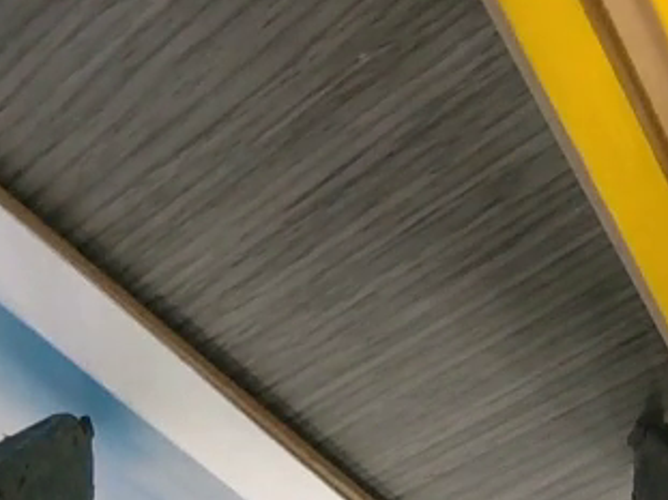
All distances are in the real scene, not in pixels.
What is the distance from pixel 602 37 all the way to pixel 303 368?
0.068 metres

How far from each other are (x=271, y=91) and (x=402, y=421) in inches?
2.31

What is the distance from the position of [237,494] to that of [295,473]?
0.49 inches

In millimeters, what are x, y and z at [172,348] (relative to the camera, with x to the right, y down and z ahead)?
(-25, 16, 147)

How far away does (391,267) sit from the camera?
0.136 metres

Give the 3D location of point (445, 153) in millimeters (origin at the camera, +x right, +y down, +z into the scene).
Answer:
(15, -13, 126)

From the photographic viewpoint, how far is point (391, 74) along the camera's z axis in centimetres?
12.1

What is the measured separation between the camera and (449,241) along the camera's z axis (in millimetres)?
132

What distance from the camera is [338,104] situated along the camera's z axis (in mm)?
125

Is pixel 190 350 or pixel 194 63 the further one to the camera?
pixel 190 350

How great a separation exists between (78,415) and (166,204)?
0.137ft

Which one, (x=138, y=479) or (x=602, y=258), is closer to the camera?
(x=602, y=258)

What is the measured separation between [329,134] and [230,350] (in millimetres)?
41

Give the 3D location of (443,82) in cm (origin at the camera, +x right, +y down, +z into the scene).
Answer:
(1.4, -2.1, 12.1)

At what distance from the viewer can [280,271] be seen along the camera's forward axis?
5.49 inches

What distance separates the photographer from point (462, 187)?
12.8cm

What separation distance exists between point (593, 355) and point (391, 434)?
0.118 ft

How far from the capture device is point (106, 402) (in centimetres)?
15.4

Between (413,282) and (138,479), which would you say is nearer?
(413,282)

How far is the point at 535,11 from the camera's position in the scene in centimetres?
11.0

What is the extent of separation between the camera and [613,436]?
14.6cm
